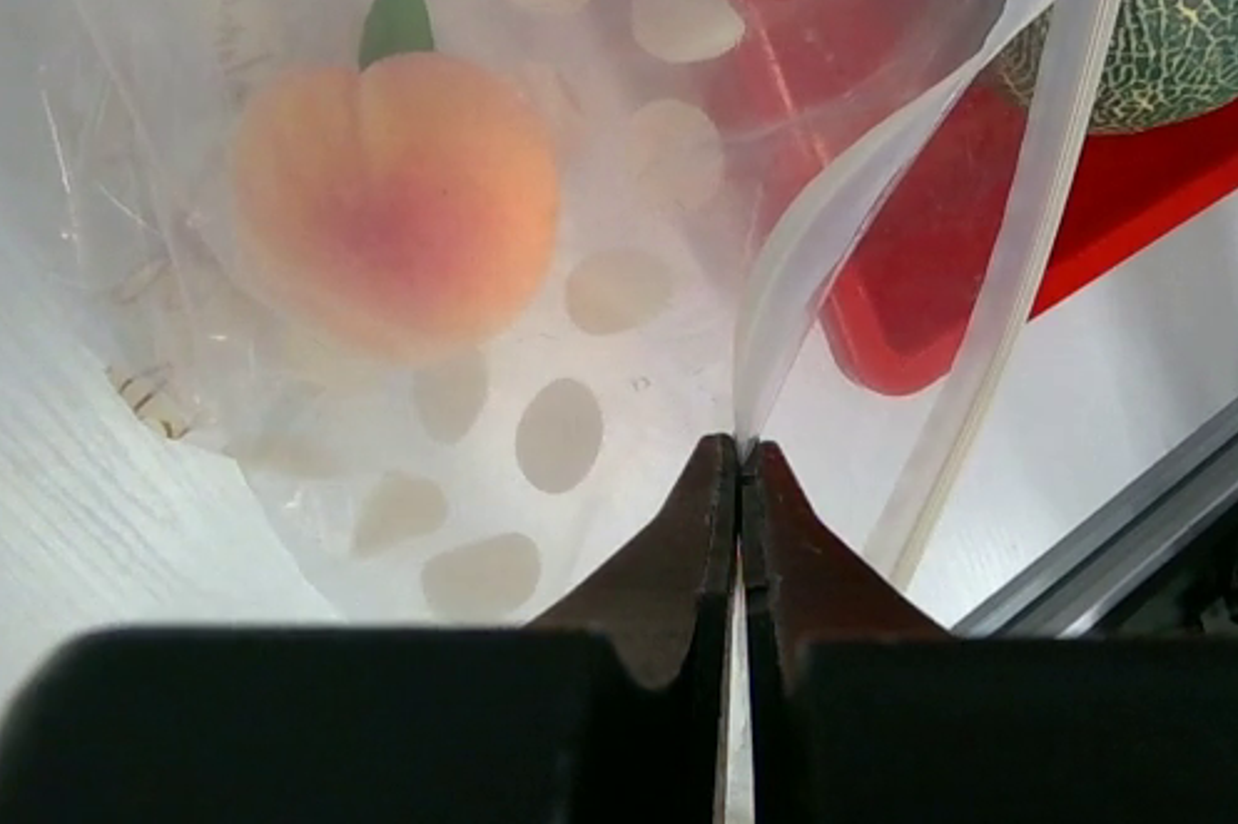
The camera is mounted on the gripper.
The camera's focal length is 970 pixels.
Q1. Determine the physical width of the round orange-peach toy fruit. [inches] Tell me briefly.
A1. Approximately 3.8 in.

